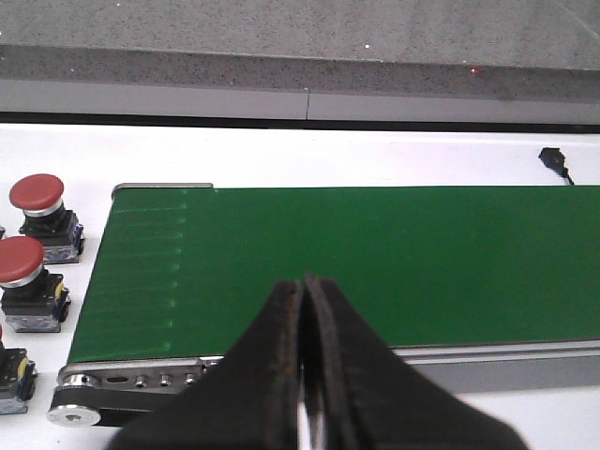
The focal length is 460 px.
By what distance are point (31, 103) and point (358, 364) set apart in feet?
1.86

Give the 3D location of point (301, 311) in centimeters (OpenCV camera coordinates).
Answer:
(0.0, 2.5, 10.6)

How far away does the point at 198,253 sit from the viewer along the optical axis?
331 millimetres

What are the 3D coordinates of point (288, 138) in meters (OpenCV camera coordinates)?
(-0.015, -0.080, 0.555)

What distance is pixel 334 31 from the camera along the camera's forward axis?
1.805 ft

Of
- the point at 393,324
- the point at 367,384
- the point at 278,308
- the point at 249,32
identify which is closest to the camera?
the point at 367,384

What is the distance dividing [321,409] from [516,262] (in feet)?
0.99

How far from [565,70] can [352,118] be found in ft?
0.82

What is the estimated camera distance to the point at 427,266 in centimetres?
33.8

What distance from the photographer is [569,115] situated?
599 millimetres

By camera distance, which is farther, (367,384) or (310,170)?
(310,170)

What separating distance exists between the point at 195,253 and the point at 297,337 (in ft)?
0.83

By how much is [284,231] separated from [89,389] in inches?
6.44

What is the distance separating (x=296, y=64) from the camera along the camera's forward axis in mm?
503

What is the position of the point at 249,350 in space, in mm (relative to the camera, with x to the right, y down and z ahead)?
(-9, 26, 81)

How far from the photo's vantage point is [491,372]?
0.35 meters

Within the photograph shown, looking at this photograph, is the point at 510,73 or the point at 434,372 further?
the point at 510,73

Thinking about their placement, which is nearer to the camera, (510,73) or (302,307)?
(302,307)

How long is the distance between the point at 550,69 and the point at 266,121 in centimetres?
33.4

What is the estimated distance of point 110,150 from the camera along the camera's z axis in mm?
510

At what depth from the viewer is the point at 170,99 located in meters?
0.53

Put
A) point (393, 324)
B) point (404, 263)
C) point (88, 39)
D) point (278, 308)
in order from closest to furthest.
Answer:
point (278, 308) < point (393, 324) < point (404, 263) < point (88, 39)

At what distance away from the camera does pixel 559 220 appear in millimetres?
382
